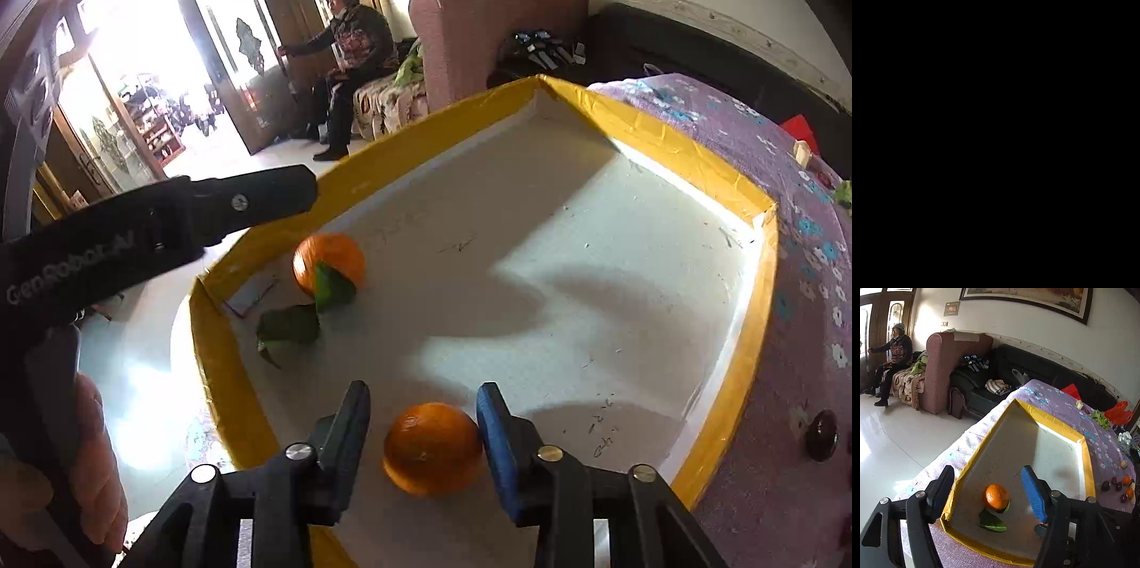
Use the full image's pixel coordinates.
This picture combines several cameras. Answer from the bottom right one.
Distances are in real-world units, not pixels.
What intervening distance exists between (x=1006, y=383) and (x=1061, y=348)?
0.891 meters

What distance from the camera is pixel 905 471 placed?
804 millimetres

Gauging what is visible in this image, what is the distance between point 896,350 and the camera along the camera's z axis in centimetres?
118.1

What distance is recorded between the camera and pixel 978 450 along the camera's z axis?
0.177m

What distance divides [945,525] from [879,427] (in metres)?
1.549

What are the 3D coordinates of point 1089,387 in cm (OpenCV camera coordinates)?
(106.9, -48.4, 126.5)

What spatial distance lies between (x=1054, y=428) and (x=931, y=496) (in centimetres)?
33.0

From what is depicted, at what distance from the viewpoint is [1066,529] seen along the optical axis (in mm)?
46

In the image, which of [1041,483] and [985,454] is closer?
[1041,483]

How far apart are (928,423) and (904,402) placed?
21.57 inches

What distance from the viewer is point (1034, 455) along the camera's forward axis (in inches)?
10.21

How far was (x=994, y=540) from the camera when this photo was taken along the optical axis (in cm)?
12.2

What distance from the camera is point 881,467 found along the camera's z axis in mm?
728

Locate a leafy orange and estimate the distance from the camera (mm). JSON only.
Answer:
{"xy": [996, 496], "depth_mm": 146}

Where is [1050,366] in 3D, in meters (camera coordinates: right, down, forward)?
(0.595, -0.713, 1.347)

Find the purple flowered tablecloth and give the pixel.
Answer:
(1105, 458)

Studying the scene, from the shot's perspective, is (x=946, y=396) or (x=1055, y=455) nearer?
(x=1055, y=455)

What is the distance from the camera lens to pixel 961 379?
3.845ft

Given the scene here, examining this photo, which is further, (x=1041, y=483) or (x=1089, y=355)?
(x=1089, y=355)
